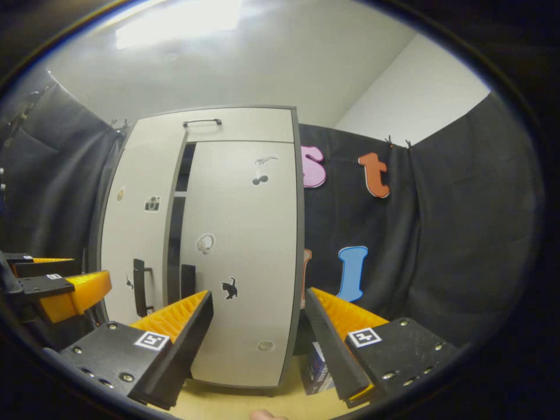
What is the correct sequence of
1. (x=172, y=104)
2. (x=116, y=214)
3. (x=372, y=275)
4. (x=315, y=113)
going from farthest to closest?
(x=315, y=113) → (x=172, y=104) → (x=372, y=275) → (x=116, y=214)

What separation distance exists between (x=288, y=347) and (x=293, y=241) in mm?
297

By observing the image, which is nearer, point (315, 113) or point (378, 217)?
point (378, 217)

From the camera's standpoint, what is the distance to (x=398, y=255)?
30.21 inches

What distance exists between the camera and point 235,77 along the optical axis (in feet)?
3.842

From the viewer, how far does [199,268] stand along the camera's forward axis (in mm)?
366

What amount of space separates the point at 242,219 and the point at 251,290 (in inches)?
7.06

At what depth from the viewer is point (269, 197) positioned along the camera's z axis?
0.421m

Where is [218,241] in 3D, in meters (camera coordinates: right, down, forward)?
(-0.133, 0.079, 0.386)

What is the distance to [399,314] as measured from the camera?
745 millimetres

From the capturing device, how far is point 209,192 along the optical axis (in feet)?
1.356

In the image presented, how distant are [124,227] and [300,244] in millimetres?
415

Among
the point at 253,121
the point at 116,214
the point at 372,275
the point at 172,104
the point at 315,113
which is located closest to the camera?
the point at 116,214

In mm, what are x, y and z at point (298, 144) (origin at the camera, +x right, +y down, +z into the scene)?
(52, -195, 469)

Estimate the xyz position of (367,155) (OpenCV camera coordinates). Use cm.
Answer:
(47.1, -32.4, 87.8)

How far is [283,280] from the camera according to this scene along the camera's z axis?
0.377 meters

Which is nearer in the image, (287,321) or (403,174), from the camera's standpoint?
(287,321)

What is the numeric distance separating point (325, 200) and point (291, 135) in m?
0.423

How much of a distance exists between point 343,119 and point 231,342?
7.139ft

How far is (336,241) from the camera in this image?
31.23 inches

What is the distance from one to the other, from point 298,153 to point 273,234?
9.48 inches

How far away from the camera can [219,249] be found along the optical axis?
1.251 ft

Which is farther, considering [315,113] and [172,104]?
[315,113]
